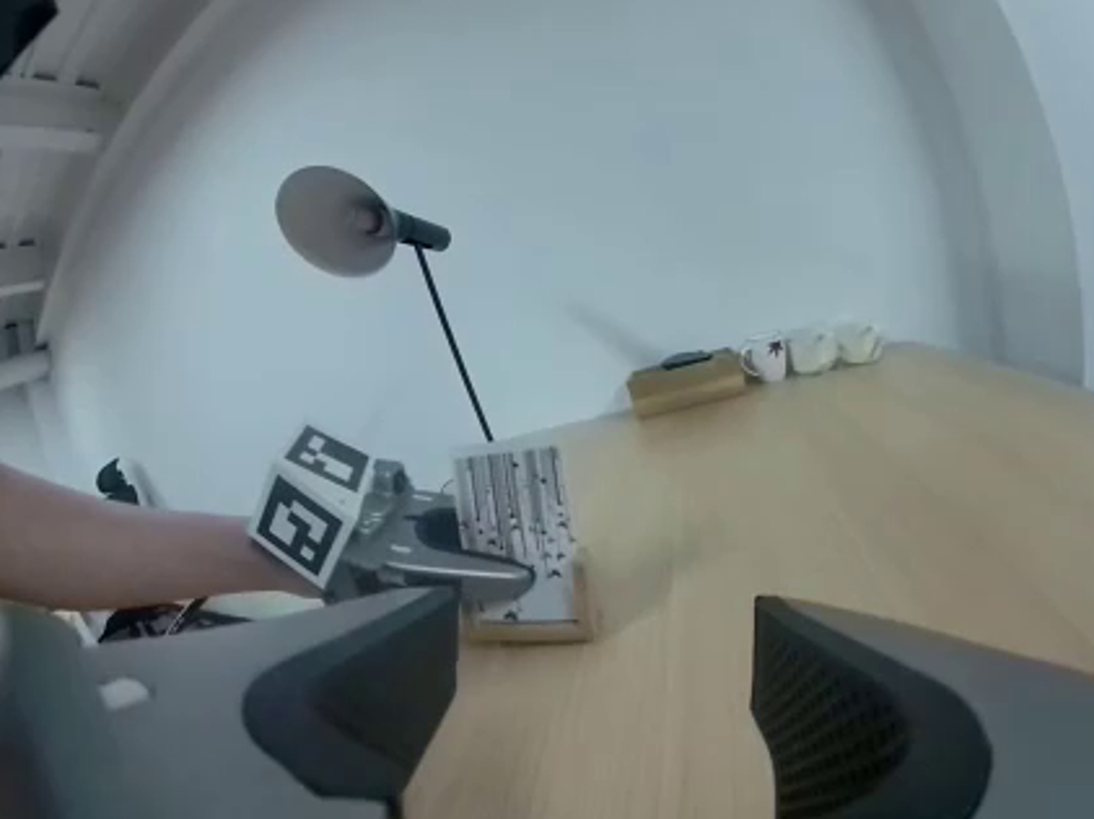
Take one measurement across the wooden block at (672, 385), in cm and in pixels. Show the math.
Real size ≈ 21.9 cm
Endpoints: (632, 396), (740, 369)
Apparent size = √((740 - 632)² + (396 - 369)²) = 111 px
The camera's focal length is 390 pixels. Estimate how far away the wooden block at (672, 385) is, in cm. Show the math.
Distance = focal length × real size / apparent size = 390 × 21.9 / 111 = 76.9 cm
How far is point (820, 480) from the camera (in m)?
0.369
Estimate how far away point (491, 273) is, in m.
0.876
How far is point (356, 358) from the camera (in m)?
1.001
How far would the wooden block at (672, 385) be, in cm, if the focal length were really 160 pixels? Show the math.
Distance = focal length × real size / apparent size = 160 × 21.9 / 111 = 31.6 cm
